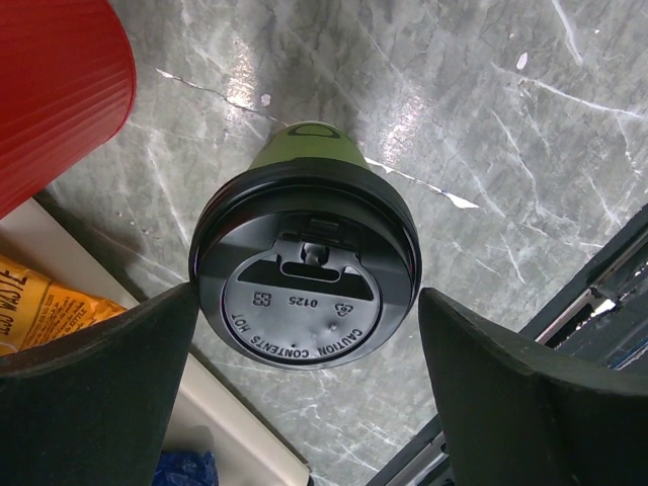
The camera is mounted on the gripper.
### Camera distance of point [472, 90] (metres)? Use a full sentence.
Point [472, 90] appears at a camera distance of 0.223 m.

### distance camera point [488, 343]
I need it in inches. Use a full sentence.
Point [488, 343] lies at roughly 3.5 in from the camera.

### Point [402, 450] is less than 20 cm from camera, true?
no

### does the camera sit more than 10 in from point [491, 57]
no

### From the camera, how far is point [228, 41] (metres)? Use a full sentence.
From the viewpoint of this photo, point [228, 41] is 0.209 m away.

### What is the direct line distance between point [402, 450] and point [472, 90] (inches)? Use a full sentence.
distance from point [402, 450] to point [472, 90] is roughly 14.8 in

